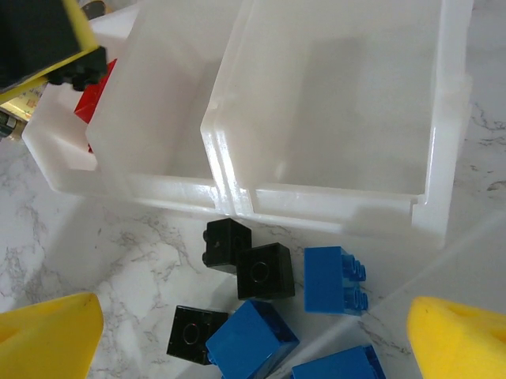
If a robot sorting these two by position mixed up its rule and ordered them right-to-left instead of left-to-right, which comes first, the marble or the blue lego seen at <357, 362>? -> the blue lego
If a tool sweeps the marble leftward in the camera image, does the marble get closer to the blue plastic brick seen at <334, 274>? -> no
